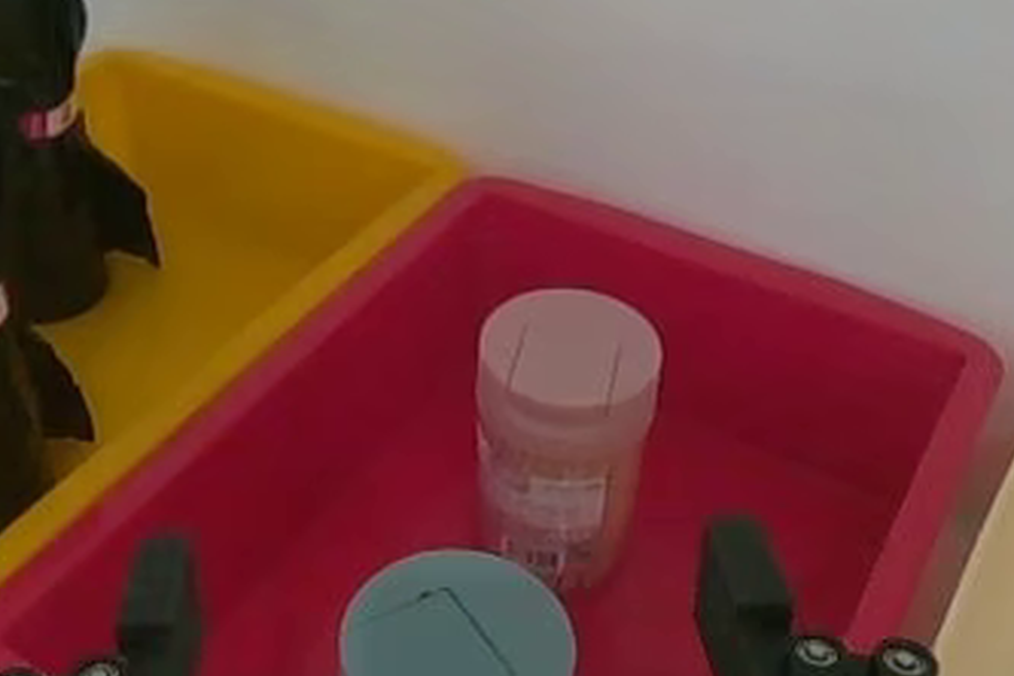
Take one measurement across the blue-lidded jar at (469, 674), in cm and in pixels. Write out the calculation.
Real size ~ 4.7 cm
Edge pixels: (342, 674), (573, 674)
Size in pixels = 573 - 342 = 231 px
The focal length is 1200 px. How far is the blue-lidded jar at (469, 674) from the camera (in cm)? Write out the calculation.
Depth = focal length * real size / size in pixels = 1200 * 4.7 / 231 = 24.4 cm
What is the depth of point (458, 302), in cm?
41.8
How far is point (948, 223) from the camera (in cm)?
35.0
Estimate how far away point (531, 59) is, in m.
0.407
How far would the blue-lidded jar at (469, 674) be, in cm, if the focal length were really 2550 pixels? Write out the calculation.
Depth = focal length * real size / size in pixels = 2550 * 4.7 / 231 = 51.9 cm
